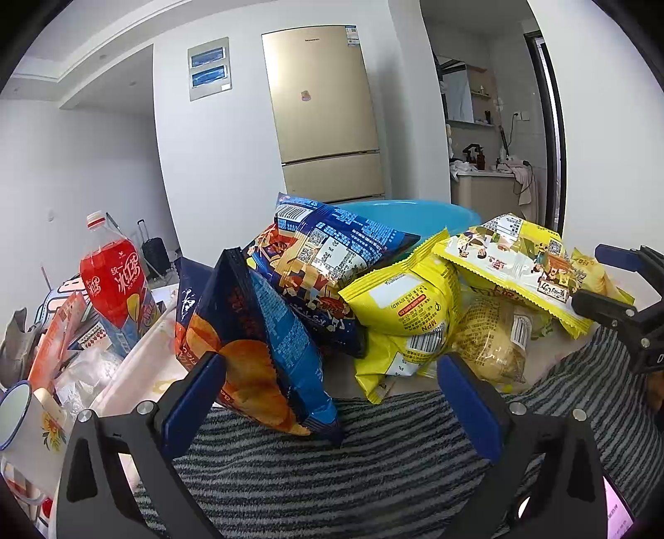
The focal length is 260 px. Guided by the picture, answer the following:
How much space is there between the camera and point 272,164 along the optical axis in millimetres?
1649

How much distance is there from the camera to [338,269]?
17.1cm

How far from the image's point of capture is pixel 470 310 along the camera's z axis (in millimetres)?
199

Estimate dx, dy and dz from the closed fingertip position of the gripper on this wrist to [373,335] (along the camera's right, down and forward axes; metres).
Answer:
(0.032, 0.008, 0.062)

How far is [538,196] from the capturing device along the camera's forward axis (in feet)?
4.86

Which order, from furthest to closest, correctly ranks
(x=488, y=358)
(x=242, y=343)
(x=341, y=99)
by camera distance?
1. (x=341, y=99)
2. (x=488, y=358)
3. (x=242, y=343)

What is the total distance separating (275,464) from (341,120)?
1.38 metres

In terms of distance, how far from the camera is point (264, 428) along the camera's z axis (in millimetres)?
158

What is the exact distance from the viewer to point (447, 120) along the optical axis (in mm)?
1591

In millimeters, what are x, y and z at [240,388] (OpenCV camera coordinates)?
(-49, 58, 121)

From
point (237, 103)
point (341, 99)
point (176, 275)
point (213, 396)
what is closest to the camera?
point (213, 396)

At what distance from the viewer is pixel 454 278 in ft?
0.65

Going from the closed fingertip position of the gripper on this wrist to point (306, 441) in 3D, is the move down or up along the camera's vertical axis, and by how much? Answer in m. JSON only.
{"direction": "down", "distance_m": 0.074}

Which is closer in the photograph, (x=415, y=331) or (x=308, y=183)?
(x=415, y=331)

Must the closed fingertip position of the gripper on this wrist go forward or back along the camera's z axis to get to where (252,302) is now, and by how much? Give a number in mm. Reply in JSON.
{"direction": "back", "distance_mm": 25}

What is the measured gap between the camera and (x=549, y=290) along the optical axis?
0.462 feet

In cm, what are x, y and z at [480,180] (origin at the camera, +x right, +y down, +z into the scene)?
(100.6, -66.7, 141.8)

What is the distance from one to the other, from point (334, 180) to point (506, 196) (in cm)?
129.6

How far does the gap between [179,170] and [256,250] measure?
1885 mm

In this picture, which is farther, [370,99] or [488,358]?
[370,99]

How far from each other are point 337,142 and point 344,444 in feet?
4.34

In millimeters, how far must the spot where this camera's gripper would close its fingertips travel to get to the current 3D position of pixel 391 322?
53

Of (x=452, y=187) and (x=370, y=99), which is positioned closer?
(x=370, y=99)

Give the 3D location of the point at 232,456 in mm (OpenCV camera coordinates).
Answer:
(-73, 129, 142)

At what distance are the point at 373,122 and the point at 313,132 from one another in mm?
327

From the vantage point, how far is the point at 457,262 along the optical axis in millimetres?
185

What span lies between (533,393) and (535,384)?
16mm
